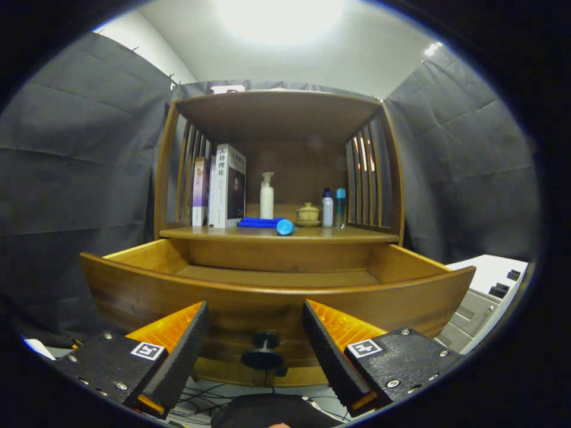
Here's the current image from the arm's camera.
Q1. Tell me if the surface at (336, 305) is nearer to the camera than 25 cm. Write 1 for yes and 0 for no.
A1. 1

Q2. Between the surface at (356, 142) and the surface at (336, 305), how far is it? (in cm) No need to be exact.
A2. 61 cm.

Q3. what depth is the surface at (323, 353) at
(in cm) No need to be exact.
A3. 8 cm.

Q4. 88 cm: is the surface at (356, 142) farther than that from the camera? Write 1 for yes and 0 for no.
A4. 0

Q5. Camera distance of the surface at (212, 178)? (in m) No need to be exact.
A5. 0.52 m.

